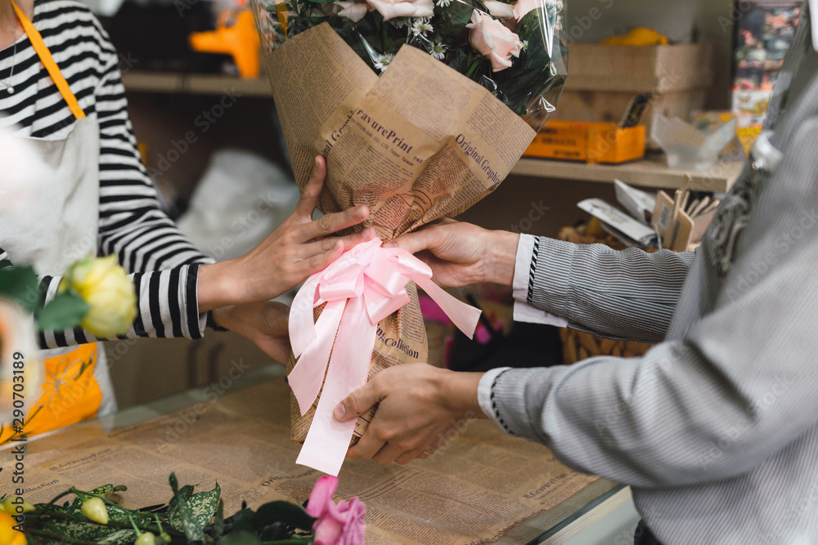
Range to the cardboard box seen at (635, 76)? 5.7 ft.
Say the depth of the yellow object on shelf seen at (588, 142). 5.7 ft.
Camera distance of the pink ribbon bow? 4.0 ft.
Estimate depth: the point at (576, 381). 3.5 ft.
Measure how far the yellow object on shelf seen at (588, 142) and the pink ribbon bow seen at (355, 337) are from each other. 2.2 ft.
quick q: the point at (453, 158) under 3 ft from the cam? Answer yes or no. No.
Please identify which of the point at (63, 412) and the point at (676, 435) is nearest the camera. The point at (676, 435).
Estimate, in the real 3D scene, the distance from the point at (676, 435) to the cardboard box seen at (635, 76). 2.8 ft.
